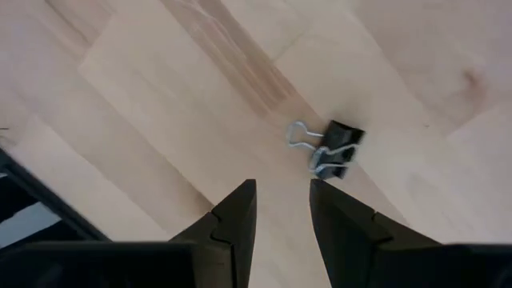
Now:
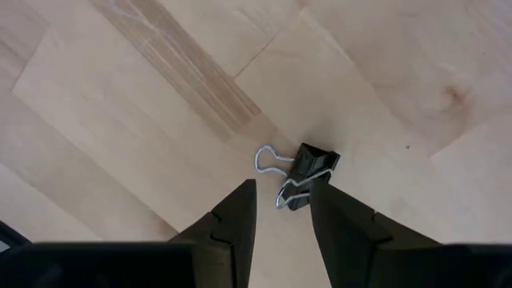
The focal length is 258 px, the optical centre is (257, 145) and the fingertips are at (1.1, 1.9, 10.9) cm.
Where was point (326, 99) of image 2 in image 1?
[354, 81]
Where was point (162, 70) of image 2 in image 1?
[210, 51]
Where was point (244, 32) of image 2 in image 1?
[285, 19]
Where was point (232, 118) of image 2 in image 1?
[269, 96]
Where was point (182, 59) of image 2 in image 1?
[228, 42]
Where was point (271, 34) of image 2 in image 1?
[309, 22]
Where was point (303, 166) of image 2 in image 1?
[332, 140]
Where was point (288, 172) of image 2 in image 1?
[317, 146]
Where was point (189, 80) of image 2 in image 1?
[233, 61]
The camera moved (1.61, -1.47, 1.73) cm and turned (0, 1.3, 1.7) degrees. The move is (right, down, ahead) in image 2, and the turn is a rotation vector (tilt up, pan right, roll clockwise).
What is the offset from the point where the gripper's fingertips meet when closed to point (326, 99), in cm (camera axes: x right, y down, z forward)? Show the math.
Match in image 1: (354, 81)
Lens distortion: small
With the camera's turn undone = (354, 81) rotated by (0, -1.3, -1.7) degrees = (345, 79)
Shift in y = 79 − 99 = -20 px
Pixels from centre = 79 − 145 = -66 px
Depth = (focal length × move down − pixels from centre × move ahead) / shift = (258 × (-1.47) − (-66) × 1.73) / (-20) = (-379.26 − (-114.18)) / (-20) = -265.08 / (-20) = 13.3 cm
Right of the camera = (x − centre x) × depth / focal length = (326 − 257) × 13.3 / 258 = 3.6 cm
Down from the camera = (y − centre y) × depth / focal length = (99 − 145) × 13.3 / 258 = -2.4 cm
From the fingertips = (right, down, depth) − fingertips = (3.6, -2.4, 13.3) − (1.1, 1.9, 10.9) = (2.5, -4.3, 2.4) cm
Between the fingers? no
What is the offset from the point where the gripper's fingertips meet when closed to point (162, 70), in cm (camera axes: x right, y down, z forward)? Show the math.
Match in image 1: (210, 51)
Lens distortion: small
With the camera's turn undone = (210, 51) rotated by (0, -1.3, -1.7) degrees = (201, 52)
Shift in x = 201 − 162 = 39 px
Pixels from centre = 201 − 257 = -56 px
Depth = (focal length × move right − pixels from centre × move ahead) / shift = (258 × 1.61 − (-56) × 1.73) / 39 = (415.38 − (-96.88)) / 39 = 512.26 / 39 = 13.1 cm
Right of the camera = (x − centre x) × depth / focal length = (162 − 257) × 13.1 / 258 = -4.8 cm
Down from the camera = (y − centre y) × depth / focal length = (70 − 145) × 13.1 / 258 = -3.8 cm
From the fingertips = (right, down, depth) − fingertips = (-4.8, -3.8, 13.1) − (1.1, 1.9, 10.9) = (-5.9, -5.7, 2.2) cm
Between the fingers? no
